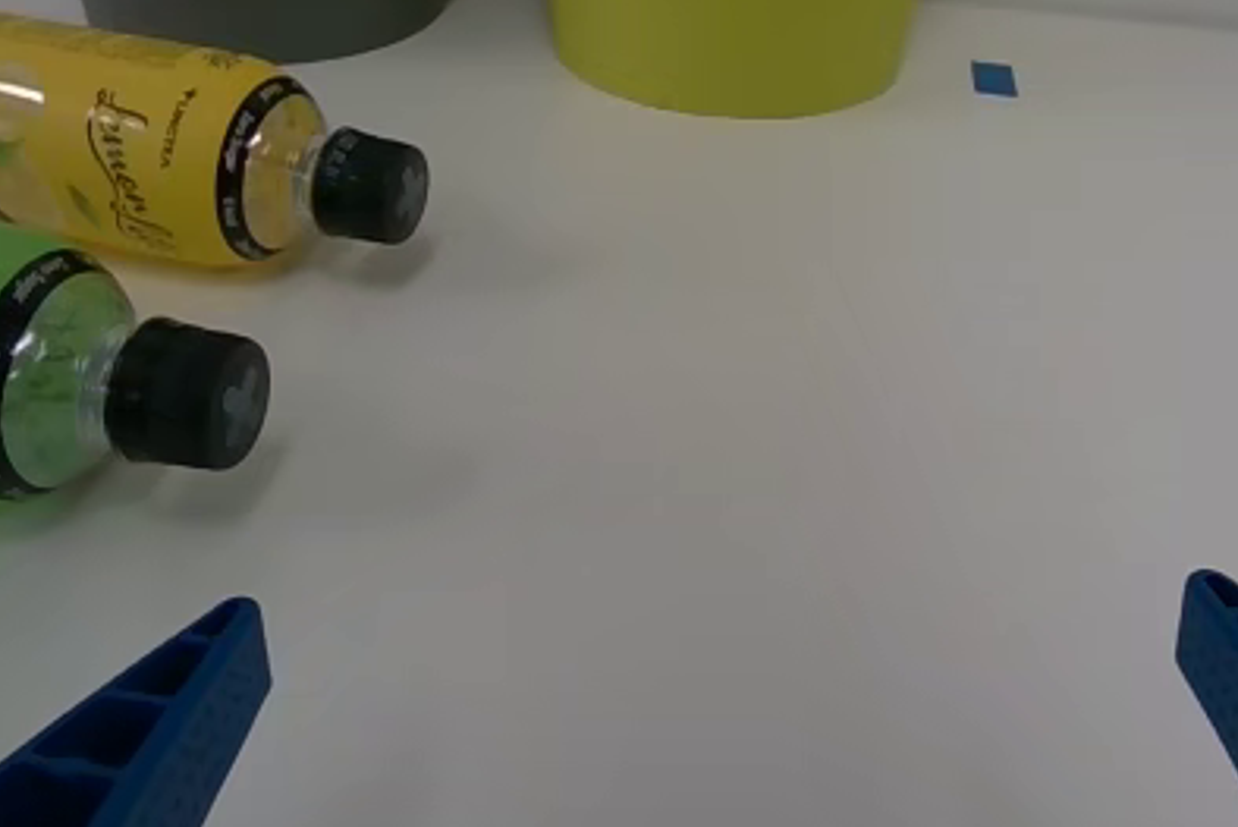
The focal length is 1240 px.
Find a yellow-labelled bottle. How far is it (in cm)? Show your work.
Position in the image: (102, 139)
Edges: (175, 259), (210, 51)
Size in pixels = √((210 − 175)² + (259 − 51)²) = 211 px
Physical size ≈ 6.1 cm
Distance = focal length × physical size / size in pixels = 1240 × 6.1 / 211 = 35.8 cm
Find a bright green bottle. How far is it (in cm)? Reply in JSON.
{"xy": [61, 369], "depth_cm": 25.8}
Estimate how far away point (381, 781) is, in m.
0.230
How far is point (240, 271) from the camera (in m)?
0.375
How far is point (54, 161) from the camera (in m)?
0.345
